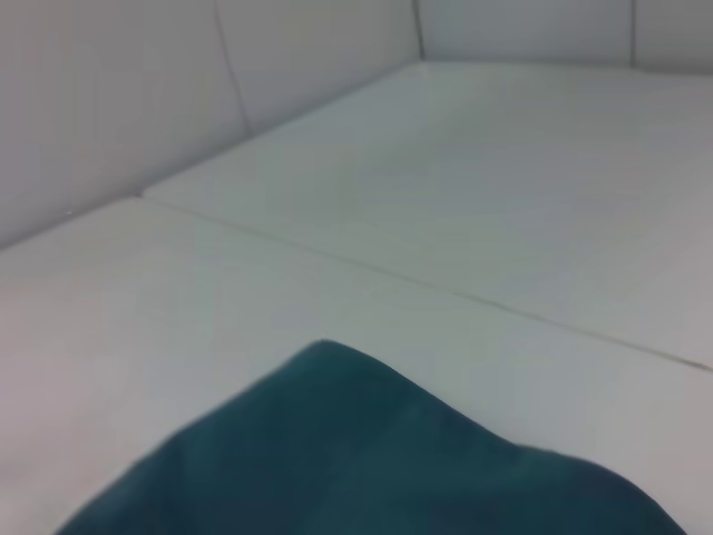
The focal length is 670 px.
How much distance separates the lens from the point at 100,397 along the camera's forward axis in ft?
1.64

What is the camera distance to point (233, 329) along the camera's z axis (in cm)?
55.0

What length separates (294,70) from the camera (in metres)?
1.04

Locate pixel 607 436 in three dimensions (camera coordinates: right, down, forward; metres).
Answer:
(0.137, 0.093, 0.380)

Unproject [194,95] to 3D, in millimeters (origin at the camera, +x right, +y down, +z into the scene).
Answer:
(-231, -239, 930)

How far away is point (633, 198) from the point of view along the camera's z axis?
2.038 ft

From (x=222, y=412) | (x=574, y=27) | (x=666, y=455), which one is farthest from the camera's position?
(x=574, y=27)

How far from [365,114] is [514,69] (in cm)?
24.9

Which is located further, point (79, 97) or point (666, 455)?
point (79, 97)

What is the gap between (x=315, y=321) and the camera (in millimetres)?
538

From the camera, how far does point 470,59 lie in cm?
114.2

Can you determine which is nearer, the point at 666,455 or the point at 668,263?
the point at 666,455

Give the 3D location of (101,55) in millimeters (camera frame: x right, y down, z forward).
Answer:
(-317, -261, 830)

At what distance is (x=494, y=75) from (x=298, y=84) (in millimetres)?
304

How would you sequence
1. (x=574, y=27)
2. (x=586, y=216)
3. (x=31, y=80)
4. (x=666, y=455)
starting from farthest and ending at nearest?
(x=574, y=27) → (x=31, y=80) → (x=586, y=216) → (x=666, y=455)

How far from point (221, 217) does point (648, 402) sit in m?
0.51

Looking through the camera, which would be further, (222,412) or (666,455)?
(222,412)

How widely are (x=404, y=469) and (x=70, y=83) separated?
2.181 feet

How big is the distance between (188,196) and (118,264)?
164 mm

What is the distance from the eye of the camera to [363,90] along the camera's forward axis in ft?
3.66

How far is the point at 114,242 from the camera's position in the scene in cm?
75.2

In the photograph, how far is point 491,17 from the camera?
1.07 m

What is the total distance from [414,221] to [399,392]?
266 mm
